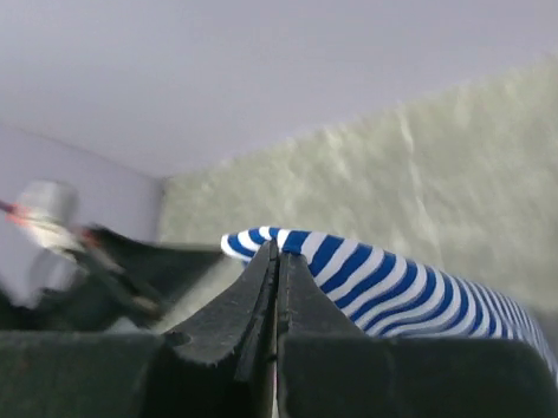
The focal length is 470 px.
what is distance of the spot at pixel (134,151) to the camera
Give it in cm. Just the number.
86.9

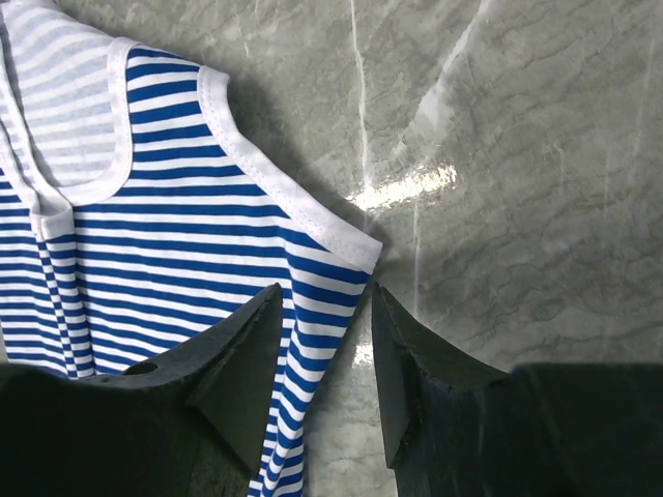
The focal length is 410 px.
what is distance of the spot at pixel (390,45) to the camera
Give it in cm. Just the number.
14.5

